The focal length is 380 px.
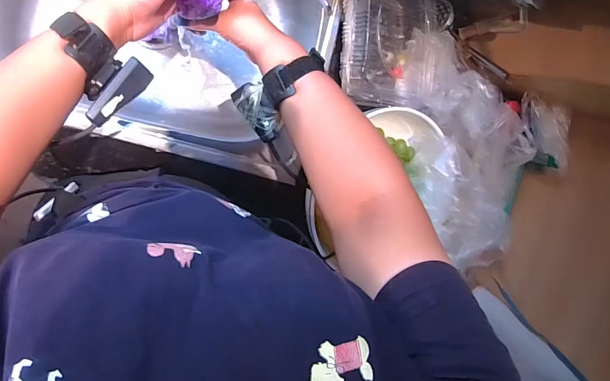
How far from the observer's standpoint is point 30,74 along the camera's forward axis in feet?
0.681

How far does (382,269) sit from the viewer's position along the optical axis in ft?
0.929

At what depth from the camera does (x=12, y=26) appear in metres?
0.449

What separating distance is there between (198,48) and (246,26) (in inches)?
12.96

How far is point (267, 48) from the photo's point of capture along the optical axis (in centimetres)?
37.4

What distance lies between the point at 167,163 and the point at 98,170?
0.360ft

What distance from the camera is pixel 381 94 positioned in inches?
24.03

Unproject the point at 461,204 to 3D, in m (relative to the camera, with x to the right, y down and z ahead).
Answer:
(0.284, 0.028, 0.631)

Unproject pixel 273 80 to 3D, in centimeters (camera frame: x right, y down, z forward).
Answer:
(-2.9, -11.2, 37.3)

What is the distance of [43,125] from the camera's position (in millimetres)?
235

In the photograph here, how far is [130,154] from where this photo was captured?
1.731 feet

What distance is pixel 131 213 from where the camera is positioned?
29.0 centimetres

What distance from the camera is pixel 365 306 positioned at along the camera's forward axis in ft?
0.791

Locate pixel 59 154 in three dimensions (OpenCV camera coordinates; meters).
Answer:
(-0.386, -0.054, 0.502)
